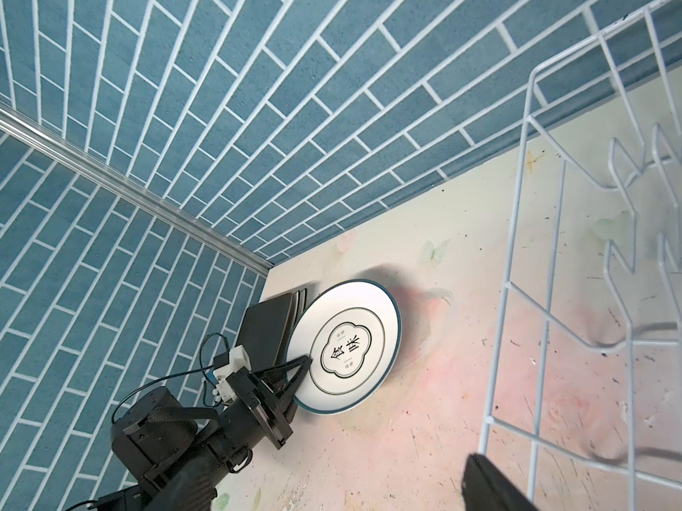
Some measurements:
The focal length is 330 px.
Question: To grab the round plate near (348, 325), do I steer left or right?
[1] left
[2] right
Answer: [2] right

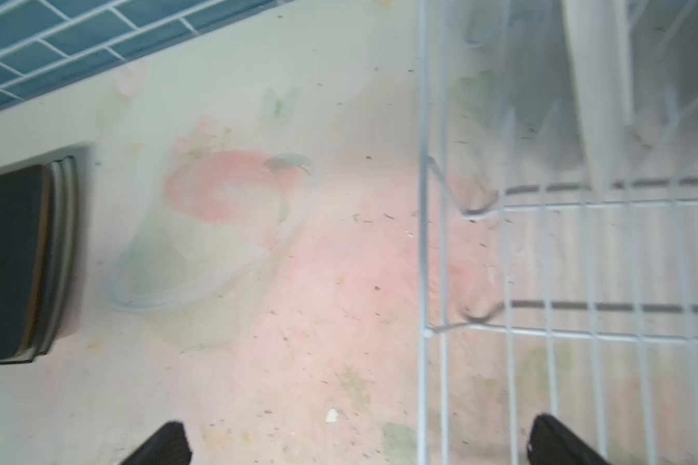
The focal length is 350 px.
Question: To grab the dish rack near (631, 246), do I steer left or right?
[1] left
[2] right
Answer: [2] right

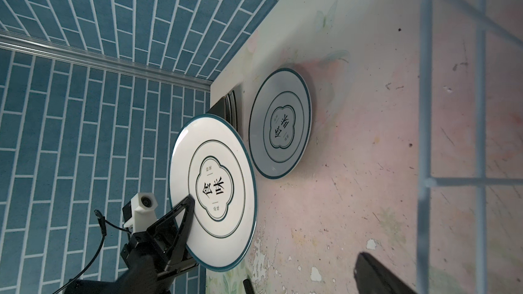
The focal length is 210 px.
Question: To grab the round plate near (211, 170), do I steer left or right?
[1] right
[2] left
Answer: [2] left

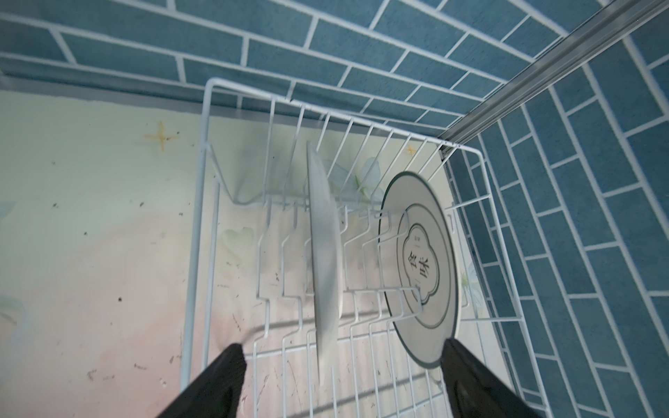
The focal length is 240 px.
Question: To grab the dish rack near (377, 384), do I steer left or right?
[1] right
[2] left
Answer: [1] right

